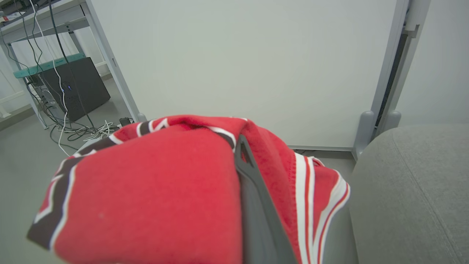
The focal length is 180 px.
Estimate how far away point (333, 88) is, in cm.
59.2
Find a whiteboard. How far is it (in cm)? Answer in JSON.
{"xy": [269, 61], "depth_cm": 59.4}
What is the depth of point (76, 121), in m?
1.535
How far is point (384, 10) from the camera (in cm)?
44.3
